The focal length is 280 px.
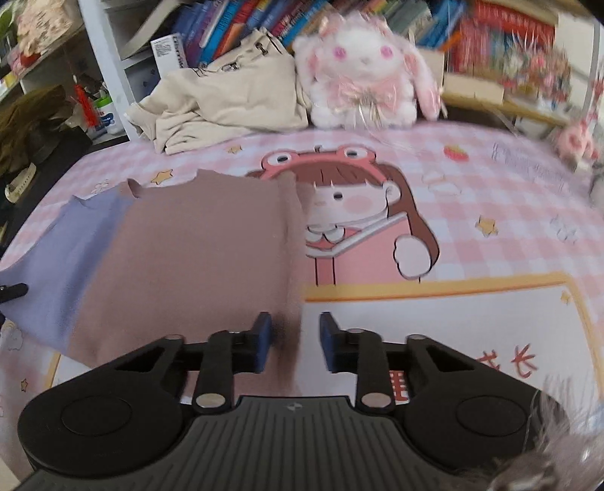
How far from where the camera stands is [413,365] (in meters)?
0.074

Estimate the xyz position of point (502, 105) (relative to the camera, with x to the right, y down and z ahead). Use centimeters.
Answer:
(37.4, -26.0, 34.4)

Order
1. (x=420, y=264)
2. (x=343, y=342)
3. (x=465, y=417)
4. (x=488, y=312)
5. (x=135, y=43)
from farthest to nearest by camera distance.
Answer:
(x=135, y=43) > (x=420, y=264) > (x=488, y=312) > (x=343, y=342) > (x=465, y=417)

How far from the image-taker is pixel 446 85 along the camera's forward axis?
14.25 inches

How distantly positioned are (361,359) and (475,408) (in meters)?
0.037

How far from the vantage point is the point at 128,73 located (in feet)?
1.364

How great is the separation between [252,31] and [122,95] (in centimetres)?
27.0

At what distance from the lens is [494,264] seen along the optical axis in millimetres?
199

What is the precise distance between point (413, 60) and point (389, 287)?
0.310 metres

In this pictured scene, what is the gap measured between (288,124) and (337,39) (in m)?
0.141

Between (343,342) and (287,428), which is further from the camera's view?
(343,342)

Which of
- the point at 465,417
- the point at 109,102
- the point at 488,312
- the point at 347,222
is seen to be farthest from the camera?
the point at 109,102

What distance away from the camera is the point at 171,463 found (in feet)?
0.115

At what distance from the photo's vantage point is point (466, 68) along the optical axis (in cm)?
34.9

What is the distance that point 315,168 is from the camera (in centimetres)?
31.4

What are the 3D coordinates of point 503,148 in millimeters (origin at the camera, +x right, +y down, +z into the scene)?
(324, -157, 319)

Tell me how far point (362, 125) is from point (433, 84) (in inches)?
5.14

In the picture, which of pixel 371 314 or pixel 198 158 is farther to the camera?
pixel 198 158

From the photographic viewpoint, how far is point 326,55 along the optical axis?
0.300 m

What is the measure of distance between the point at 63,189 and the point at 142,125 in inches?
8.44

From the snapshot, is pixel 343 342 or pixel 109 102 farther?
pixel 109 102

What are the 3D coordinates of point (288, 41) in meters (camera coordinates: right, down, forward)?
(-0.006, -0.362, 0.387)

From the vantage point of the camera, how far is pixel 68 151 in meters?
0.468
